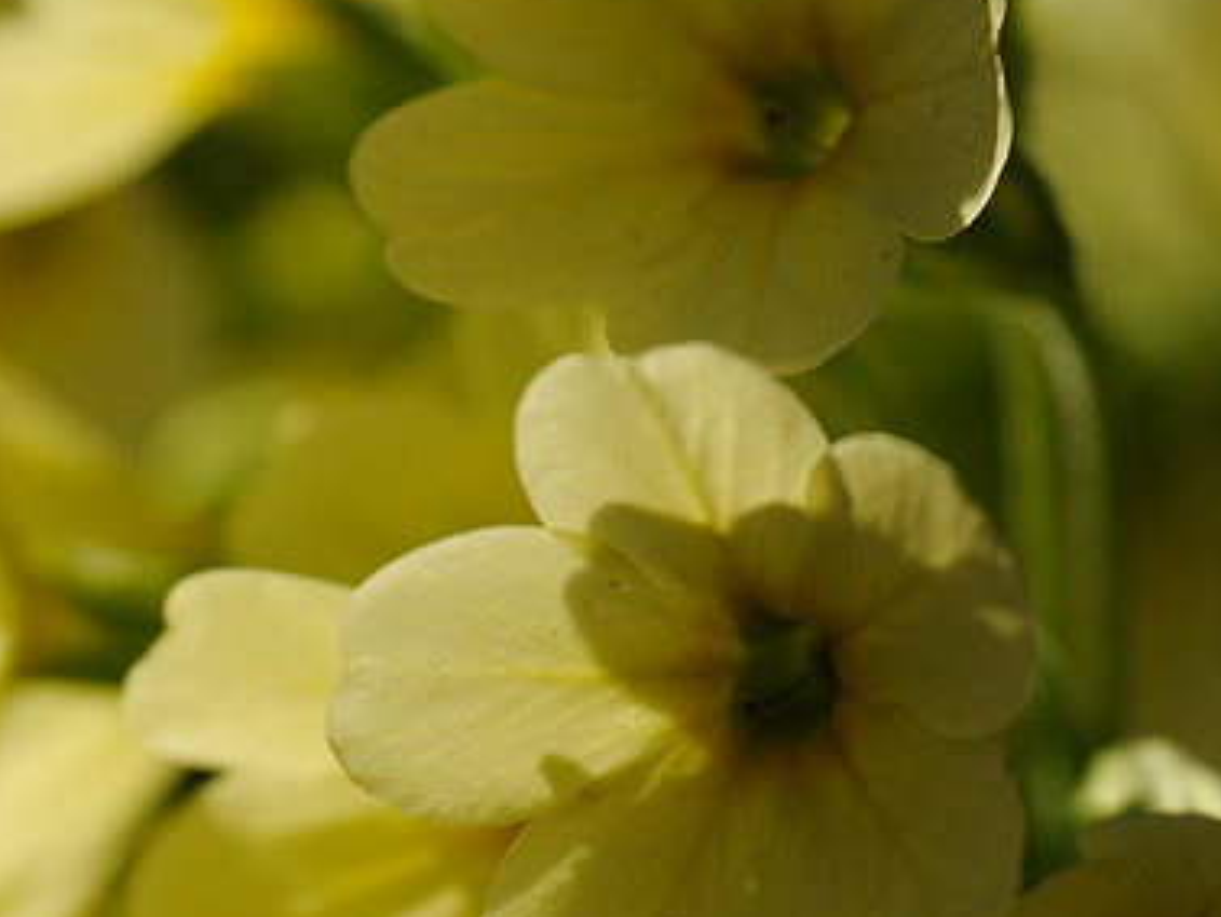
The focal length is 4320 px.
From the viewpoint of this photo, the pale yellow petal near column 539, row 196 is 13 cm away.
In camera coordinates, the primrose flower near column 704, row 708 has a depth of 12 cm.
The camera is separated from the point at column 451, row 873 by 13 cm.
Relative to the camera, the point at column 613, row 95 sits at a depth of 13 cm.
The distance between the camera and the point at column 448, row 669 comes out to 12 cm.
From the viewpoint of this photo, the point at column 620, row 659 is 12 cm away.
